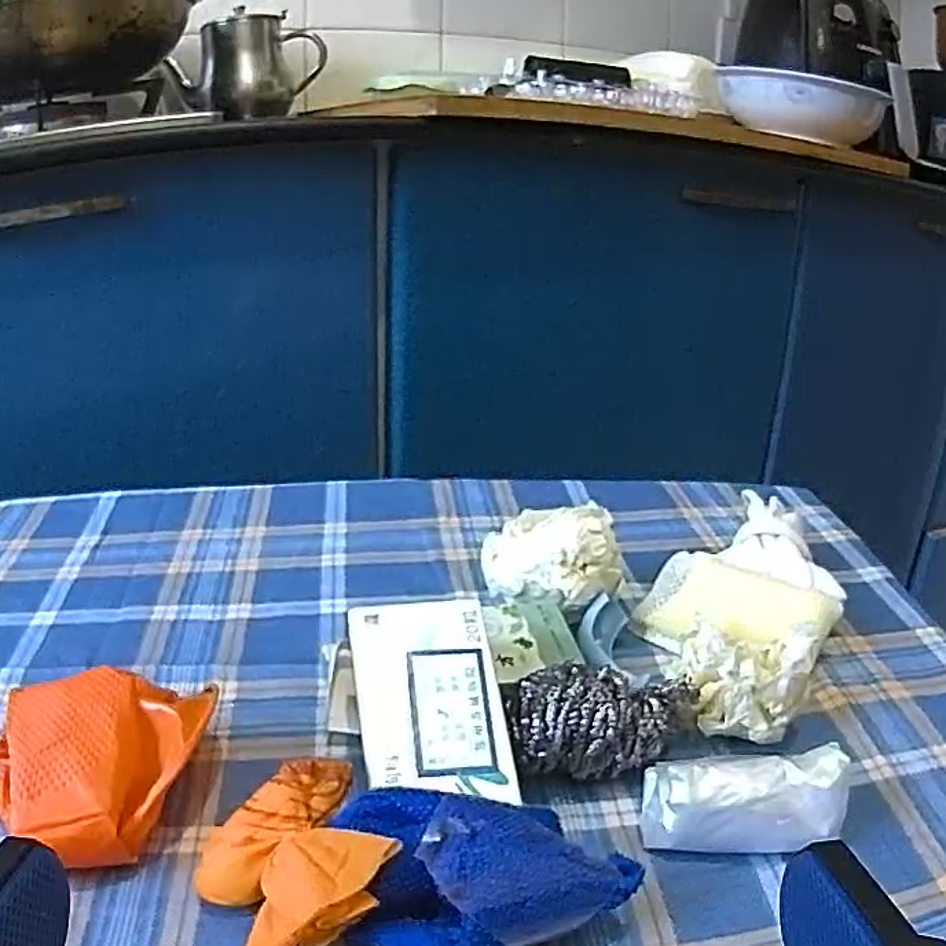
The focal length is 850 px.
Prompt: The gripper is over the yellow sponge and must go to the metal scouring ball. Which way across the image should it move, right or left?
(A) left (B) right
Response: (A) left

Prompt: Which way in the image would the metal scouring ball need to slide to cover the yellow sponge, right or left?
(A) right (B) left
Response: (A) right

